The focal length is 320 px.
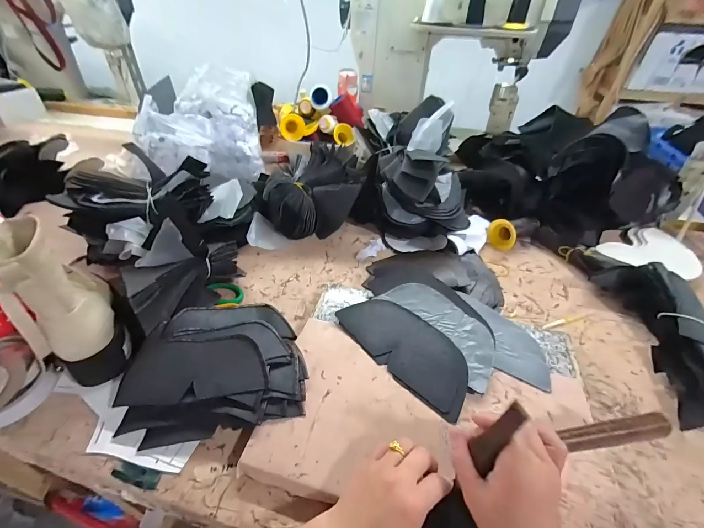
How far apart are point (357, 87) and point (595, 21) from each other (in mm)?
1544

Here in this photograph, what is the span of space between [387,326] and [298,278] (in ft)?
0.679

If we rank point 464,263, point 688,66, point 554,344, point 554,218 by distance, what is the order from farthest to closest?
point 688,66 → point 554,218 → point 464,263 → point 554,344

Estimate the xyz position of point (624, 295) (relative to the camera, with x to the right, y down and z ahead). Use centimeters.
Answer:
(47.2, 5.5, 54.6)

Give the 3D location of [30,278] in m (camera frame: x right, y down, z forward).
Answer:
(-0.338, 0.015, 0.331)

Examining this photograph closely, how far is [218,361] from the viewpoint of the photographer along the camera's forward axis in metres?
0.418

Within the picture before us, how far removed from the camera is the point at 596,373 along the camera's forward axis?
0.463 meters

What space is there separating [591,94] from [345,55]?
1.564 m

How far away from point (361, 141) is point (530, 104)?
178.6 centimetres

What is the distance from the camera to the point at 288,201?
610mm

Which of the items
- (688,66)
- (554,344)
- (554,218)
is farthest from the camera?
(688,66)

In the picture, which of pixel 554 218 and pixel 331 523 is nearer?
pixel 331 523

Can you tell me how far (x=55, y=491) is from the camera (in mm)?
728

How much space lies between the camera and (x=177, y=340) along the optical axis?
440 mm

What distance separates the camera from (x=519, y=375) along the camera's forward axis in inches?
16.98

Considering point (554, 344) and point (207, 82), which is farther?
point (207, 82)

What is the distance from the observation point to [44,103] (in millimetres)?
1085

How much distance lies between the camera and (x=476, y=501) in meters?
0.279

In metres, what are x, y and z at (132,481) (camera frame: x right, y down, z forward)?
(-0.239, 0.237, 0.345)

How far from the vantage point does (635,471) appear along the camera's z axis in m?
0.364

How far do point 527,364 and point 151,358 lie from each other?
518mm

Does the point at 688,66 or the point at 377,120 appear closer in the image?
the point at 377,120

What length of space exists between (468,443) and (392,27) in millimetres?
991
